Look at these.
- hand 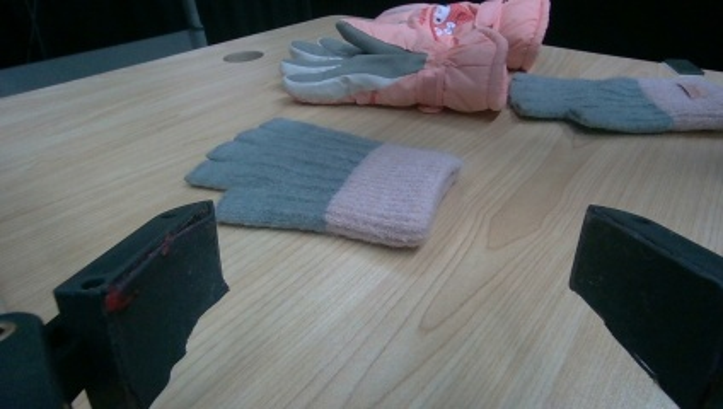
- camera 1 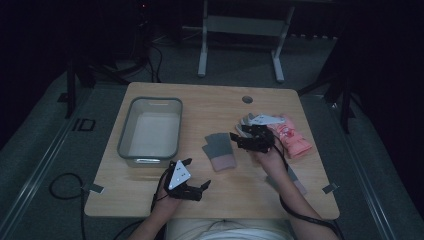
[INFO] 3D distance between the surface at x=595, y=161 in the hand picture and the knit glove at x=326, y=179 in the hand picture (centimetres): 18
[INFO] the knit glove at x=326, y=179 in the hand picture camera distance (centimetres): 22
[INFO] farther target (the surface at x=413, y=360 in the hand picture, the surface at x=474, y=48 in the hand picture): surface at x=474, y=48 in the hand picture
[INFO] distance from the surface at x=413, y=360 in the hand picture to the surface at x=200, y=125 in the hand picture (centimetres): 26
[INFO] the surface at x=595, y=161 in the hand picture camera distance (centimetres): 24
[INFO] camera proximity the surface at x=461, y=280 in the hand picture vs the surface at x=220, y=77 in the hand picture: surface at x=461, y=280 in the hand picture
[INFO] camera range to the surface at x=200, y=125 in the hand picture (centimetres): 30
